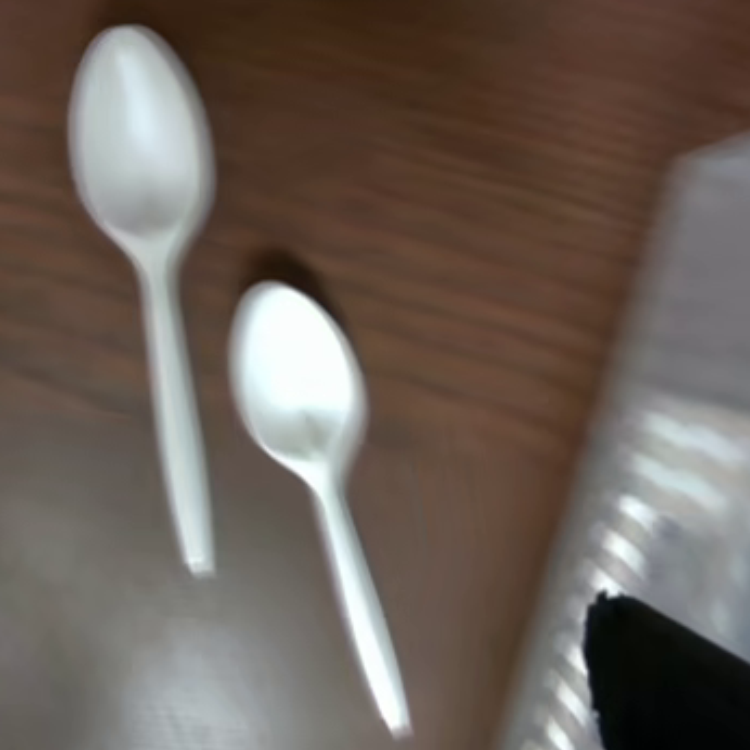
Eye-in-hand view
1. What's the along-axis gap between the gripper tips and the spoon @ [298, 376]?
13.2 cm
